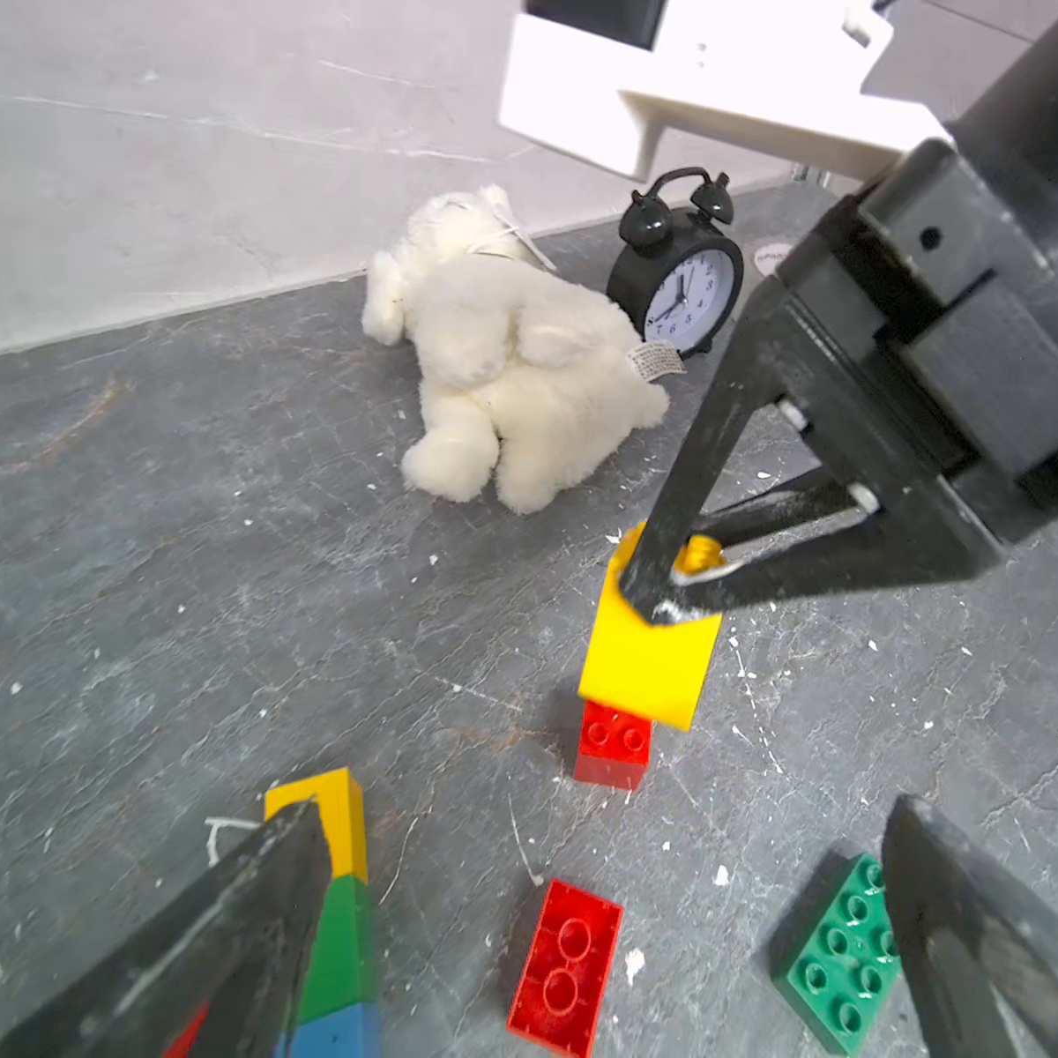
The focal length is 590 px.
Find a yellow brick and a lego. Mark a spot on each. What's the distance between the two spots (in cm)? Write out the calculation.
Yellow brick: pixel (647, 663), depth ≈ 15.6 cm
Lego: pixel (565, 975), depth ≈ 22.9 cm
Gap across the image ≈ 13.4 cm
Depth gap = 22.9 - 15.6 = 7.3 cm
Total distance = √(gap across the image² + depth gap²) = √(13.4² + 7.3²) = 15.3 cm
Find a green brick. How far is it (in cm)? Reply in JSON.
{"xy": [836, 979], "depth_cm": 23.6}
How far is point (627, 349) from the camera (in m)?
0.344
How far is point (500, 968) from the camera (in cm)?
24.3
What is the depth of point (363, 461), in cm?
39.6
